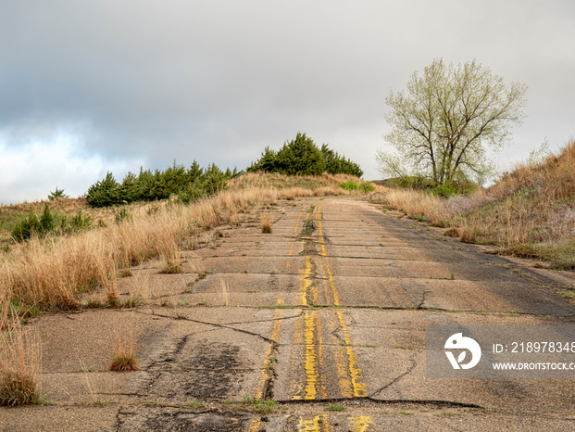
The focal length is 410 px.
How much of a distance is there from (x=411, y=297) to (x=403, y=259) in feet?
10.9

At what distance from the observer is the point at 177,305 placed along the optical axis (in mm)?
6821

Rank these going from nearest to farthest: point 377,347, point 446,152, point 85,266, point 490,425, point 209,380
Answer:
point 490,425
point 209,380
point 377,347
point 85,266
point 446,152

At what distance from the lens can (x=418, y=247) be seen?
12.3 metres

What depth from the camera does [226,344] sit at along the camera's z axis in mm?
5170

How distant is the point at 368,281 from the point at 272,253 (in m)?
3.41

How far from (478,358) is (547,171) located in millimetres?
15875

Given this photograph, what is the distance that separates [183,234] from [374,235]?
6406 millimetres

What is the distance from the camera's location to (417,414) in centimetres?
353

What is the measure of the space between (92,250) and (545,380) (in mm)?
7663

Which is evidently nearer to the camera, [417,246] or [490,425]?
[490,425]

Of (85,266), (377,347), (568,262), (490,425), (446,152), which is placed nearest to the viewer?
(490,425)

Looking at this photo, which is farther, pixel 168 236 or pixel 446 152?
pixel 446 152

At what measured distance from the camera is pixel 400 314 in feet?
20.8

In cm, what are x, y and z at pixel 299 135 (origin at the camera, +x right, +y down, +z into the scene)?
(137, -924, 4769)

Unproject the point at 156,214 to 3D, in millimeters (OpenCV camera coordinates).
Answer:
(-4806, -50, 15105)

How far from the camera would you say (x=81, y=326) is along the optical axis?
19.1 ft

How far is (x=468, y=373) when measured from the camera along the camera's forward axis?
14.4 ft

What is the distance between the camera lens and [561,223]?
1262 cm

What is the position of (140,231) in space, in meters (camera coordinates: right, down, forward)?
(-4.04, 0.42, 11.25)

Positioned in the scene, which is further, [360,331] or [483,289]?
[483,289]

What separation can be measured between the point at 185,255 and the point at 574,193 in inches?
545

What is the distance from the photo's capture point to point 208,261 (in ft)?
33.7
